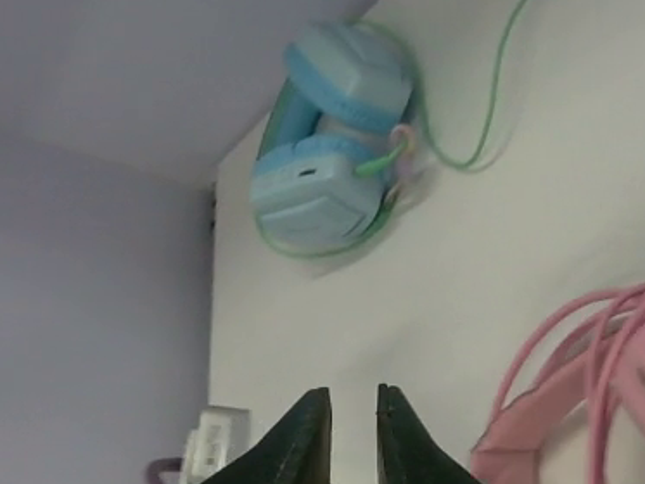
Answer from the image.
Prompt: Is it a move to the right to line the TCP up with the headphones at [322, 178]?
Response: no

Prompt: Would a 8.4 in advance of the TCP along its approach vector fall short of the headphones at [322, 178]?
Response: yes

